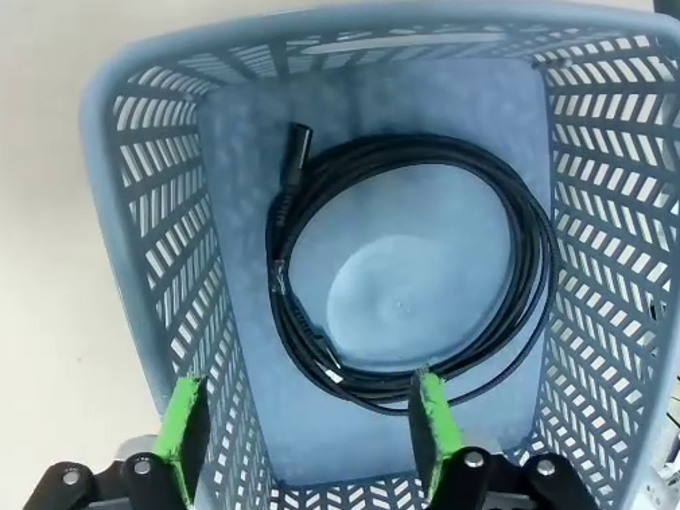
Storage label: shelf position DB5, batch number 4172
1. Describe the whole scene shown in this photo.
A blue plastic basket with slotted sides sits on a pale surface, seen from above. A coiled black cable lies on its bottom. Two dark gripper fingers with green strips reach in from the lower edge of the view.
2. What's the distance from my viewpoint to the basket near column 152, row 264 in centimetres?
Seen from the camera, the basket near column 152, row 264 lies at a depth of 16.3 centimeters.
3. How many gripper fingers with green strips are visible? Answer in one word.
Two
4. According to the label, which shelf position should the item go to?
Shelf position DB5
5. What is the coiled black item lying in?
The coiled black cable is lying in the blue plastic basket.
